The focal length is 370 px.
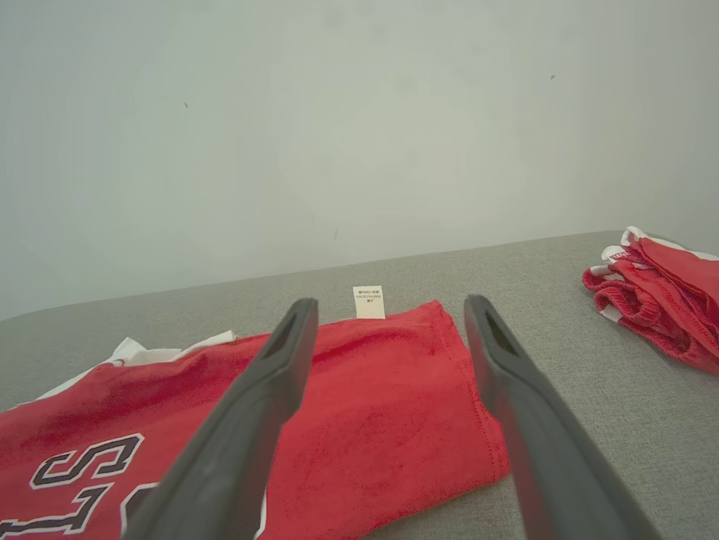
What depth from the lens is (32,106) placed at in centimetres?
65.4

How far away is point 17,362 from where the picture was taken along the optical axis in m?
0.43

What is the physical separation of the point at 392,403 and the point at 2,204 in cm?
87.2

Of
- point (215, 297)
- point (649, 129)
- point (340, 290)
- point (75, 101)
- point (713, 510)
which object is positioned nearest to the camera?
point (713, 510)

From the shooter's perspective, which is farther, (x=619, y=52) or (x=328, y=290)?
(x=619, y=52)

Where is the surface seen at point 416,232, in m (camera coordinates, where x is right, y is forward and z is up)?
(0.104, 0.656, 0.068)

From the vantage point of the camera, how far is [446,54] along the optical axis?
545 millimetres

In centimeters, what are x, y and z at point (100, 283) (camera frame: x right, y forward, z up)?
(-50.8, 77.3, -2.9)

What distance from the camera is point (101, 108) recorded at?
64.2 cm

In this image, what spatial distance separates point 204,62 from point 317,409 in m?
0.58

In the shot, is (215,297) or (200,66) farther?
(200,66)

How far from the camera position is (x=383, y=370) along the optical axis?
0.809 ft

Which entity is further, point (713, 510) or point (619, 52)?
point (619, 52)

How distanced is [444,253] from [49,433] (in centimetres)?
42.0

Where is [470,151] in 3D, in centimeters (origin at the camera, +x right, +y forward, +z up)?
(18.4, 59.2, 19.4)

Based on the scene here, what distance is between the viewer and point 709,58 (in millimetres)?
483

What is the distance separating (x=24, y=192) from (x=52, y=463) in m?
0.68

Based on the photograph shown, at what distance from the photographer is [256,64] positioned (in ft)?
1.93

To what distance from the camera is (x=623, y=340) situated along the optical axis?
10.28 inches

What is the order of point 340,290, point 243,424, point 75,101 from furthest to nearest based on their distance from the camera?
point 75,101 > point 340,290 > point 243,424

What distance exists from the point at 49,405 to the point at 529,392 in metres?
0.32

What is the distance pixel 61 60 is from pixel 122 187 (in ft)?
0.66

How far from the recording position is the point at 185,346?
1.222ft
